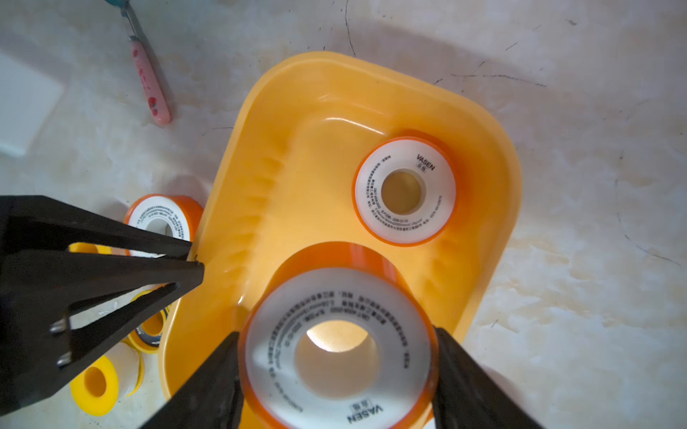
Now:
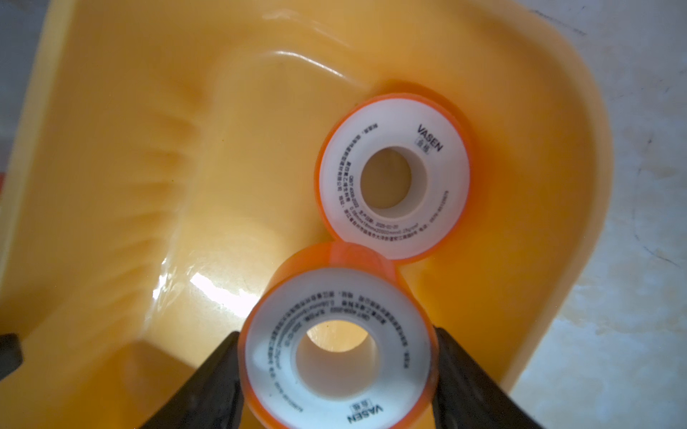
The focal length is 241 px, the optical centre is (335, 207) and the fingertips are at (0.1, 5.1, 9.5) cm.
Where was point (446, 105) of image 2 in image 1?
[435, 142]
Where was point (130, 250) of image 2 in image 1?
[241, 238]
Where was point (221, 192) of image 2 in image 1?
[295, 204]
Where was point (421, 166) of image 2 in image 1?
[421, 180]
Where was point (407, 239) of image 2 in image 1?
[414, 229]
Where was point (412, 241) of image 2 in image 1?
[418, 231]
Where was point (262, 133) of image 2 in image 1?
[320, 166]
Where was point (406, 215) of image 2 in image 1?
[413, 212]
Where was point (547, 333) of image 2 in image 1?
[551, 321]
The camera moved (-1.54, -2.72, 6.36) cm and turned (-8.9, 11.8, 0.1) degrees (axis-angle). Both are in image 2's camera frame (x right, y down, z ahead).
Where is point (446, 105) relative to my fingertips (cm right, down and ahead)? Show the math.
Same point in image 1: (435, 142)
Lens distortion: small
Without the rotation = (435, 142) rotated by (8.9, -11.8, -0.1) degrees = (384, 105)
Shift in x = 384 - 446 = -62 px
Pixels from centre = 384 - 335 = 49 px
Depth = (focal length * move right - pixels from centre * move ahead) / shift = (241 * (-1.54) - 49 * 6.36) / (-62) = (-371.14 - 311.64) / (-62) = -682.78 / (-62) = 11.0 cm
Right of the camera ~ 5.1 cm
Down from the camera ~ -4.3 cm
From the fingertips = (right, down, depth) - fingertips = (5.1, -4.3, 11.0) - (0.1, 5.1, 9.5) = (5.0, -9.4, 1.5) cm
Between the fingers? no
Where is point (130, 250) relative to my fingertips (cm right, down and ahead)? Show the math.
Same point in image 1: (241, 238)
Lens distortion: small
Without the rotation = (241, 238) rotated by (8.9, -11.8, -0.1) degrees = (179, 202)
Shift in x = 179 - 130 = 49 px
Pixels from centre = 179 - 335 = -156 px
Depth = (focal length * move right - pixels from centre * move ahead) / shift = (241 * (-1.54) - (-156) * 6.36) / 49 = (-371.14 - (-992.16)) / 49 = 621.02 / 49 = 12.7 cm
Right of the camera ~ -10.9 cm
Down from the camera ~ 2.1 cm
From the fingertips = (right, down, depth) - fingertips = (-10.9, 2.1, 12.7) - (0.1, 5.1, 9.5) = (-11.0, -3.0, 3.2) cm
Between the fingers? no
